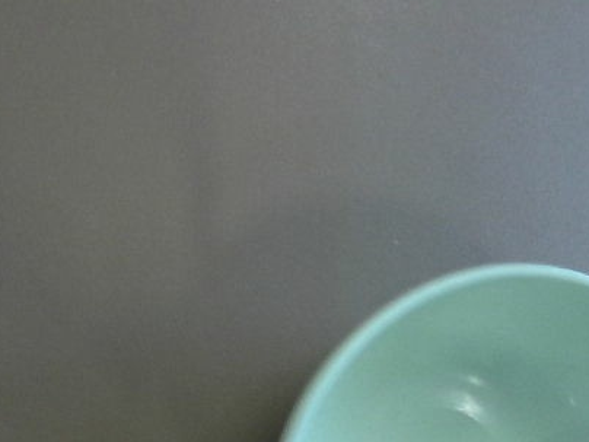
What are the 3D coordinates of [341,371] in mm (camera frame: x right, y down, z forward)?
(14, 45, 203)

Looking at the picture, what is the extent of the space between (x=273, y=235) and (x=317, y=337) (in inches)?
1.41

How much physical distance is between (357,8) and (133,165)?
96 millimetres

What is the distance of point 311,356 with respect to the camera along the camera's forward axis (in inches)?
8.58

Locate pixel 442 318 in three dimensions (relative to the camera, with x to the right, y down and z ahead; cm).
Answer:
(4.3, 2.9, 20.2)

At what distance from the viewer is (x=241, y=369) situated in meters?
0.212

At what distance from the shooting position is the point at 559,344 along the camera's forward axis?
0.200 meters

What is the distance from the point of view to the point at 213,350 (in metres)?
0.210

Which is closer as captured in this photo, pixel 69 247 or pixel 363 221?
pixel 69 247

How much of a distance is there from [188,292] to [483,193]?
108 mm

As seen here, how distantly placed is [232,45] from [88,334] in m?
0.104

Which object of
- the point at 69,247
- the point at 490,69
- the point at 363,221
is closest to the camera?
the point at 69,247

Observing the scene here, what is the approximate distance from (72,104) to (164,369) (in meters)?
0.087

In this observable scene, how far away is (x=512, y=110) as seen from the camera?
24.9cm

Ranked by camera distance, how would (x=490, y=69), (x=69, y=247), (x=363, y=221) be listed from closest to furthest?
(x=69, y=247), (x=363, y=221), (x=490, y=69)

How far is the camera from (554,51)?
257mm

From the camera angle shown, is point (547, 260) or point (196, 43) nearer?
point (196, 43)

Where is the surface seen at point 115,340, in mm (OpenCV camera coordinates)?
(-54, 36, 203)

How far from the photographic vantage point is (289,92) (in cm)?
22.8

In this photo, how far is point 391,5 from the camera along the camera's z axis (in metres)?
0.242

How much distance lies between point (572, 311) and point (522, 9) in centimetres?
11.9

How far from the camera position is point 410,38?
24.2cm
